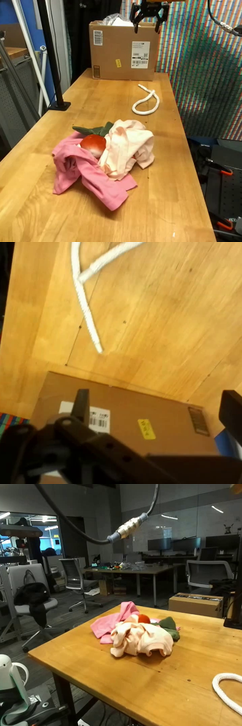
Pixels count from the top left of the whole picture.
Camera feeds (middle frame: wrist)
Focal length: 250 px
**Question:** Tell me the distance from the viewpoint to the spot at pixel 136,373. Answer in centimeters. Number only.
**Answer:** 56.4

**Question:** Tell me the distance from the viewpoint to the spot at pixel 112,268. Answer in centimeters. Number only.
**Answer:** 41.7

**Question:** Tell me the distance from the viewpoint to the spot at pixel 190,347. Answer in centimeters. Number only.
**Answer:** 52.2

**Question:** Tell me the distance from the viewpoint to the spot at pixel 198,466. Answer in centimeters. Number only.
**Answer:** 9.1

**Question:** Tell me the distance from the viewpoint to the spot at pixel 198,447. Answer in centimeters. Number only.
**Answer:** 52.4

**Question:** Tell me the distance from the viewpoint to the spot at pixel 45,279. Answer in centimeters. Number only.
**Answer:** 42.6

